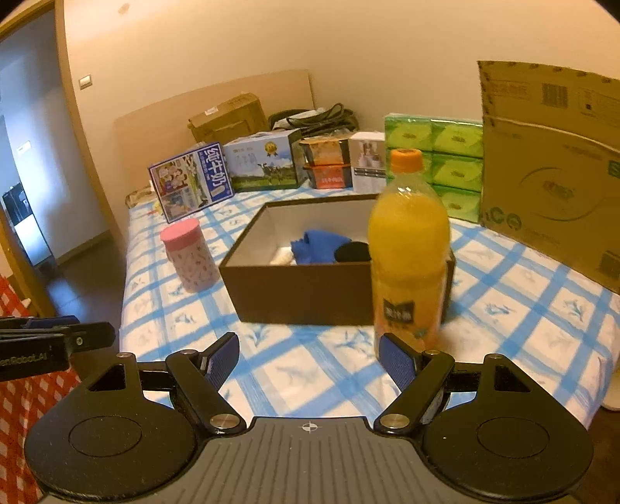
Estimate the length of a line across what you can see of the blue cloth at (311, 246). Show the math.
True span ≈ 9.4 cm
Opposite edges: (291, 247), (340, 246)
Span in pixels = √((340 - 291)² + (247 - 246)²) = 49 px
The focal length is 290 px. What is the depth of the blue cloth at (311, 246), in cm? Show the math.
Distance = focal length · true span / span in pixels = 290 · 9.4 / 49 = 55.6 cm
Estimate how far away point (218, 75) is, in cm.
146.9
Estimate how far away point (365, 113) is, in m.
1.499
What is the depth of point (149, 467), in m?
0.038
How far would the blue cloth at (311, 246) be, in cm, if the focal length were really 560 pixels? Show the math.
Distance = focal length · true span / span in pixels = 560 · 9.4 / 49 = 107.4 cm
